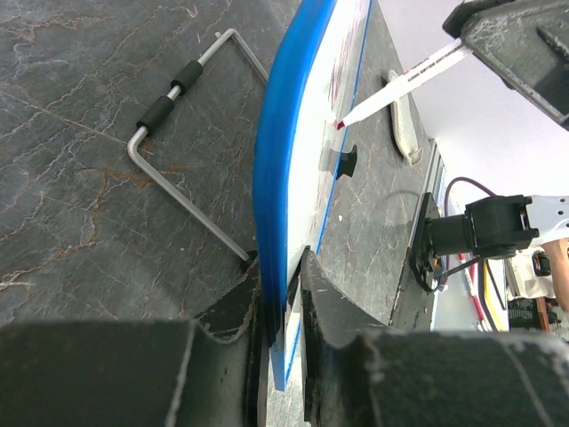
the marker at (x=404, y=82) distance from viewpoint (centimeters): 18.4
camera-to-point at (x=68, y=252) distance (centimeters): 15.5
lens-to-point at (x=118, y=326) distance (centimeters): 3.4
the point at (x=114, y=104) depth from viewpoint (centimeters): 18.5
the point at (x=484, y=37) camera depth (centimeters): 16.5
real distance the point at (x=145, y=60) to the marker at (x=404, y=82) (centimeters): 15.1
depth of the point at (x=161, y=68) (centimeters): 21.5
